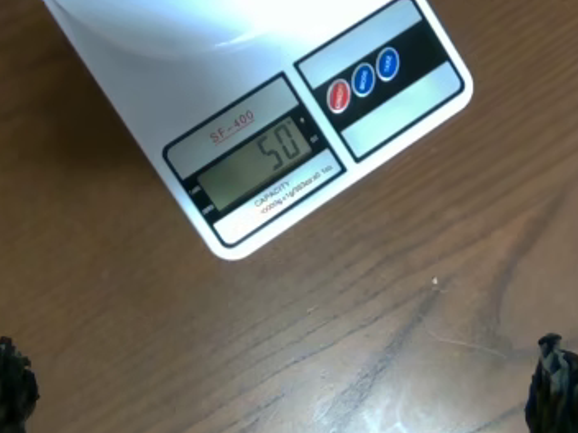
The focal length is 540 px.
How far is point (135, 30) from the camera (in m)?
0.229
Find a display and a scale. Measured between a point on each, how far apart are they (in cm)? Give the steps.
Display: at (278, 148), depth ≈ 24.8 cm
Scale: at (278, 69), depth ≈ 24.8 cm
Offset across the image ≈ 3.7 cm
Depth offset = 24.8 - 24.8 = 0.0 cm
Distance = sqrt(offset across the image^2 + depth offset^2) = sqrt(3.7^2 + 0.0^2) = 3.7 cm
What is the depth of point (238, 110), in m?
0.245
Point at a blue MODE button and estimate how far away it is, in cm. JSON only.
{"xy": [388, 61], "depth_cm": 25.5}
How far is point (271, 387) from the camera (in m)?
0.255
